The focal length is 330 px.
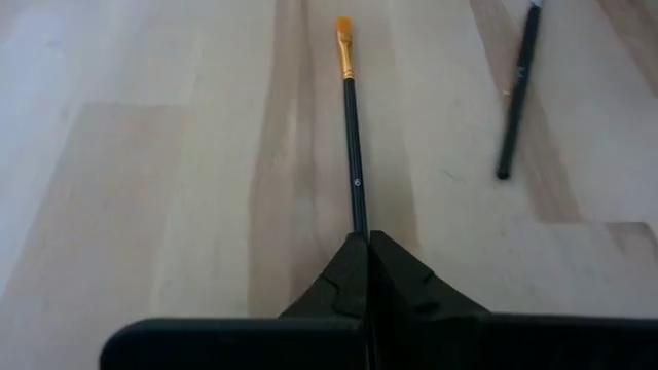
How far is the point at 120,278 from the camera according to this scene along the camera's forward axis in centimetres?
10.5

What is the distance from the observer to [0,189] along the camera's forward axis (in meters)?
0.12

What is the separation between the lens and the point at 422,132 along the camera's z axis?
13.5 centimetres

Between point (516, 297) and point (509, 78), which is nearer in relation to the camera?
point (516, 297)

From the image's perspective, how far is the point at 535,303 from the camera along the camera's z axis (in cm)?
10.7

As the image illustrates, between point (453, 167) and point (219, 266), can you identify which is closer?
point (219, 266)

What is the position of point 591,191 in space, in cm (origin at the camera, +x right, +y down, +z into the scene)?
(10.0, 0.1, 12.7)

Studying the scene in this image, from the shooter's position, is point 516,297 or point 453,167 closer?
point 516,297

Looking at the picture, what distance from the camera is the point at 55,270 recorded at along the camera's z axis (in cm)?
10.5

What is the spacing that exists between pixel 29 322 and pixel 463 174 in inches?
5.92

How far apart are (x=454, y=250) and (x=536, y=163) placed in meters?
0.05

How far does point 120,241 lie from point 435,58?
0.15 metres

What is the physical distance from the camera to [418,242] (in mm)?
115

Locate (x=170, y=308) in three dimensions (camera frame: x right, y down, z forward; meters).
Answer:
(-0.050, 0.037, 0.102)

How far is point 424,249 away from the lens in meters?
0.11

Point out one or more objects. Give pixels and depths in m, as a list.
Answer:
- thin black brush (352,165): 0.125 m

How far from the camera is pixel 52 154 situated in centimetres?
12.3

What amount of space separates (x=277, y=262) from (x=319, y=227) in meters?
0.02
